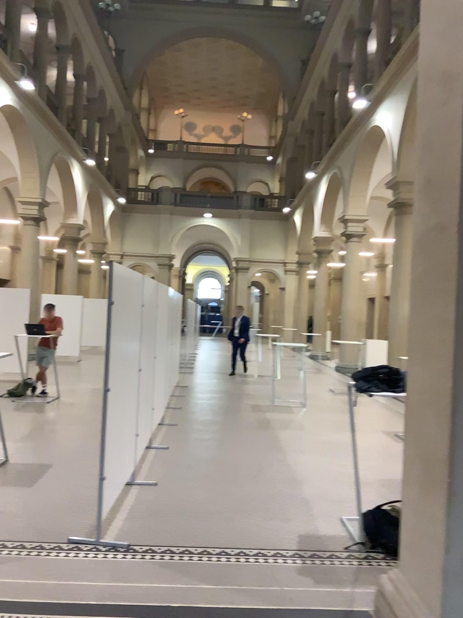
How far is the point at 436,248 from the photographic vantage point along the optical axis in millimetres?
2465

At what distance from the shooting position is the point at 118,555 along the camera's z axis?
3326mm

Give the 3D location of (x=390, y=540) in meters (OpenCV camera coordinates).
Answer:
(1.09, 1.62, 3.50)

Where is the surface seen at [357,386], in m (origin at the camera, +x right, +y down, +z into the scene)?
(0.89, 0.59, 3.64)

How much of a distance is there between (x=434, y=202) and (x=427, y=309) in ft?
1.70

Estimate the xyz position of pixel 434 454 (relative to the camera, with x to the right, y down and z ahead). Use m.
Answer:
(0.94, 0.70, 2.37)

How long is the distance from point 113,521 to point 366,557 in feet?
6.01

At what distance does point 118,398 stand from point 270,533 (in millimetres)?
1512

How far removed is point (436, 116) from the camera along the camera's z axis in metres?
2.54

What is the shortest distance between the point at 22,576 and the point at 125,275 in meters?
2.07

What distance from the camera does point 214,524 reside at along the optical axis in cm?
386

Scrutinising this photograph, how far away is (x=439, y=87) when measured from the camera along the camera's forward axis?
2553mm

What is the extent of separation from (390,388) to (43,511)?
2.77 m

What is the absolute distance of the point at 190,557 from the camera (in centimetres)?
333

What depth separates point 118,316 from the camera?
12.5 feet

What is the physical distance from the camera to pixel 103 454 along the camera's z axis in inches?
143

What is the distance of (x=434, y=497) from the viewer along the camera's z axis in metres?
2.35
